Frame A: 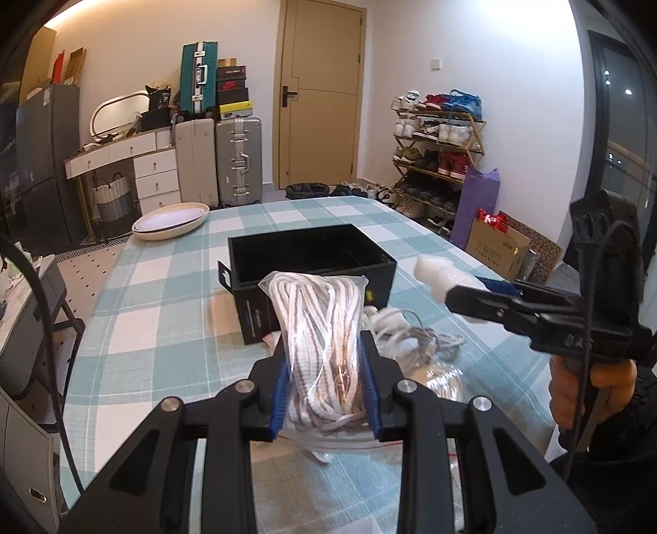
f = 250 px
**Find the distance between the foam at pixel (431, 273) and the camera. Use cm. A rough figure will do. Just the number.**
20

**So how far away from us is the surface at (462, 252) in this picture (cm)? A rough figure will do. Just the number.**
48

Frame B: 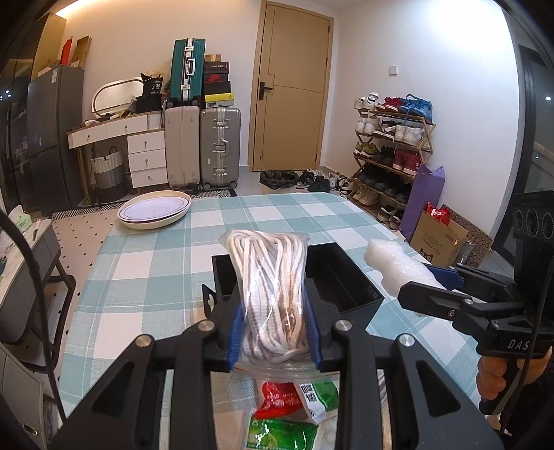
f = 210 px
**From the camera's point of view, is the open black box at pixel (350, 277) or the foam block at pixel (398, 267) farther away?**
open black box

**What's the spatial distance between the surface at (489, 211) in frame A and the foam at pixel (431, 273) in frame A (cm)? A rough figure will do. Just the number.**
150

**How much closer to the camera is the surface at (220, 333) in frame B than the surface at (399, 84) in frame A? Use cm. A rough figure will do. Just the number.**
166

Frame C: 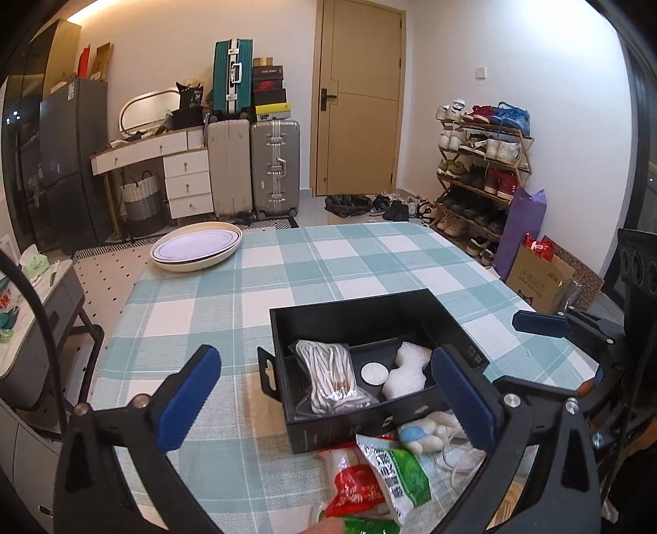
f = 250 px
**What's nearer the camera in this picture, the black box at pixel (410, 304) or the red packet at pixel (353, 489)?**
red packet

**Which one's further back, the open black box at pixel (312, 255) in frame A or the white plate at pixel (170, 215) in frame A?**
white plate

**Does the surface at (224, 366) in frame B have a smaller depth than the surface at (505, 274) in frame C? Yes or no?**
yes

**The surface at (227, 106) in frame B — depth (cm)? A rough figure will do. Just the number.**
161

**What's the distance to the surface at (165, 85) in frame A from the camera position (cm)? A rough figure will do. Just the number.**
118

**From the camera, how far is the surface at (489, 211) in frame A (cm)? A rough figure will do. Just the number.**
131

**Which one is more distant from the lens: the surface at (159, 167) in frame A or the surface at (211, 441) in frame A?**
surface at (159, 167) in frame A

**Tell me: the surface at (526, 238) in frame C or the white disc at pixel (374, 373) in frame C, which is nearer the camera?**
white disc at pixel (374, 373) in frame C

